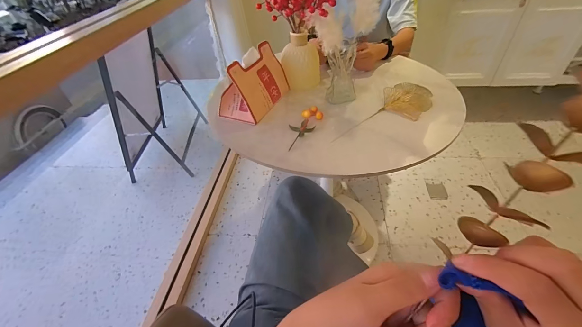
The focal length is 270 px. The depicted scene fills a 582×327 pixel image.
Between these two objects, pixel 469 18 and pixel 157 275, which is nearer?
pixel 157 275

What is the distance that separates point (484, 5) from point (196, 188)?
1.85 metres

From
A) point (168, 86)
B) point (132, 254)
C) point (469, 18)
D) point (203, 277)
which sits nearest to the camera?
point (203, 277)

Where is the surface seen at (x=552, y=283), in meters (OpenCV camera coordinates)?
(0.140, 0.064, 0.144)

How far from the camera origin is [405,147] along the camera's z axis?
0.58 metres

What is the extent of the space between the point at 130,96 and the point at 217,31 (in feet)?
2.31

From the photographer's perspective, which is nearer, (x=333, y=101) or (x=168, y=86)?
(x=333, y=101)

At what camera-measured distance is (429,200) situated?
1.36m

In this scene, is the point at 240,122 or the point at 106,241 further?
the point at 106,241

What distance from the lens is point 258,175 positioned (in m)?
1.55

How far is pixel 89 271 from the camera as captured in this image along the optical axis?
1200mm

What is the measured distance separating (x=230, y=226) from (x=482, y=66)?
1703 mm

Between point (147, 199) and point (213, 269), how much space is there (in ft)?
2.13

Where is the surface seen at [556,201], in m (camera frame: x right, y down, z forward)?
(1.257, 0.179, 1.269)

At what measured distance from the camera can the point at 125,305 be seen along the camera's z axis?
42.67 inches

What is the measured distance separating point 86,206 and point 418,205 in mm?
1798

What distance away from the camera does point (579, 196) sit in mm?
1306

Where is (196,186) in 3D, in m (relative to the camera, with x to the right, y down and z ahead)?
(-0.542, 0.132, 1.535)

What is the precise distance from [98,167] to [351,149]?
181.1 cm

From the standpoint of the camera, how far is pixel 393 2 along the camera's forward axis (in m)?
1.00

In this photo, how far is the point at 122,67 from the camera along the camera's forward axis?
1.51 m

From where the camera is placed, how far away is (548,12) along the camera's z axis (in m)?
1.33

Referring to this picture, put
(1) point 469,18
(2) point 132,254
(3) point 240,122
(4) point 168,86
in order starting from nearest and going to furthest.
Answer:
(3) point 240,122 < (2) point 132,254 < (1) point 469,18 < (4) point 168,86
